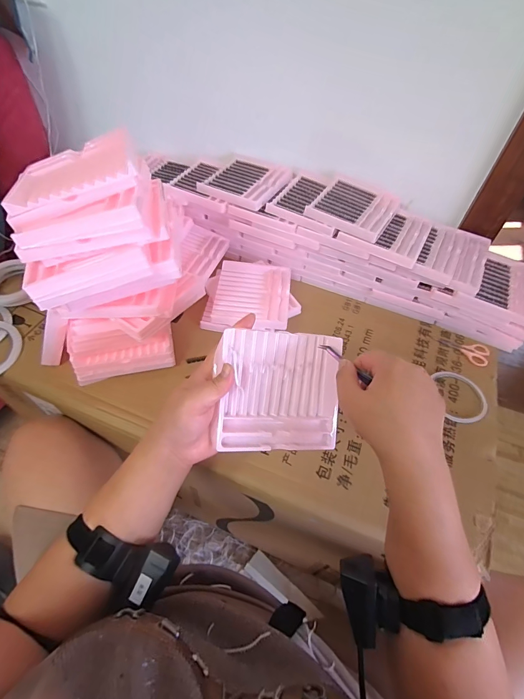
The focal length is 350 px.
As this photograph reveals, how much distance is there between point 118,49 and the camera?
761mm

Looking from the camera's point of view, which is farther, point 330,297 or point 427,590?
point 330,297

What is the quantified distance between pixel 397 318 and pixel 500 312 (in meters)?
0.17

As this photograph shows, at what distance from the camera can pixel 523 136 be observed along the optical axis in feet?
1.76

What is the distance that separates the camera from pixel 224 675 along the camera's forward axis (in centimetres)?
28.1

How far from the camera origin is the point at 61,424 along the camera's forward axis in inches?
22.76

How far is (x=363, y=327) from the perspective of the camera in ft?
2.16

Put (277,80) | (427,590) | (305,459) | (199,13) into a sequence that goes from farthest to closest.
(277,80) > (199,13) > (305,459) > (427,590)

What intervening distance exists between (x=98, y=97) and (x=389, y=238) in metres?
0.73

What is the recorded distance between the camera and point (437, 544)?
0.28 meters

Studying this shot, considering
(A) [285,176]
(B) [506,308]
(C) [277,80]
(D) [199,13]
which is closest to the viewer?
(B) [506,308]

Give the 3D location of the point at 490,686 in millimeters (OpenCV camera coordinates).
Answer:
(172, 255, 267)

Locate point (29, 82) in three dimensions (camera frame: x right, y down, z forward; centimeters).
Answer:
(-52.6, -60.2, 79.7)

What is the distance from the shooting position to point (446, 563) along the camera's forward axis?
27.9 centimetres

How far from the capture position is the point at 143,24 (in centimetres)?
74.6

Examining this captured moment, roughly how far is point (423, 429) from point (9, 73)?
41.24 inches

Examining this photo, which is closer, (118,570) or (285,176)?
(118,570)

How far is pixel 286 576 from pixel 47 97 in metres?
1.25

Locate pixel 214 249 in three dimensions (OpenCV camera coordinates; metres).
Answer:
(-0.092, -0.195, 0.686)

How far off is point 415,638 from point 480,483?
10.63 inches

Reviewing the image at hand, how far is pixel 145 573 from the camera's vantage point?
339 millimetres

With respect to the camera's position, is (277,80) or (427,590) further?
(277,80)

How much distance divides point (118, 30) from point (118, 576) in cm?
98.3
